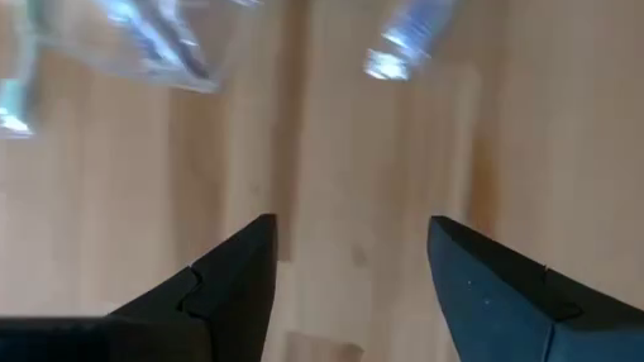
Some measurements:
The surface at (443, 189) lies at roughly 8.4in from the camera.
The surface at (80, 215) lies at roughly 10.9in from the camera.
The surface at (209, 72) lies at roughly 9.6in from the camera.
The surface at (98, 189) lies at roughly 10.7in from the camera.
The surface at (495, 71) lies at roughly 8.0in from the camera.
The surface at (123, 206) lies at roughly 10.5in from the camera.
